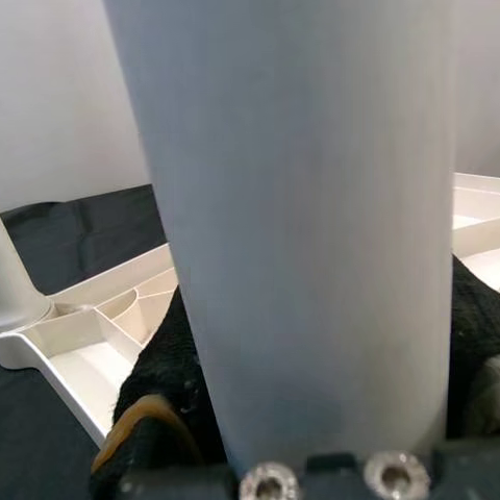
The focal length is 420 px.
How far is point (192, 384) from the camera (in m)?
0.06
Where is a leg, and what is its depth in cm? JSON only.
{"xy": [295, 209], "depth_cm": 5.7}
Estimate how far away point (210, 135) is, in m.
0.06
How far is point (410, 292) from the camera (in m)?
0.06
